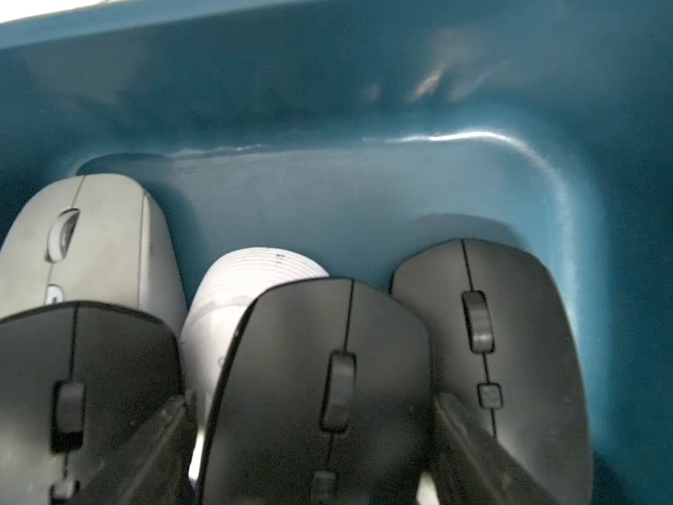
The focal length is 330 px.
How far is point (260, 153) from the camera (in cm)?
13.4
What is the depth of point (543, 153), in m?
0.114
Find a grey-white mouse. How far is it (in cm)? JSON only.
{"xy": [87, 246], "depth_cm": 11.2}
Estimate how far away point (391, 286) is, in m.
0.103
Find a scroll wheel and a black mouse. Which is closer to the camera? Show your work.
Scroll wheel: at (64, 225), depth ≈ 11.5 cm
Black mouse: at (317, 437), depth ≈ 8.1 cm
Depths: 8.1 < 11.5
Closer: black mouse
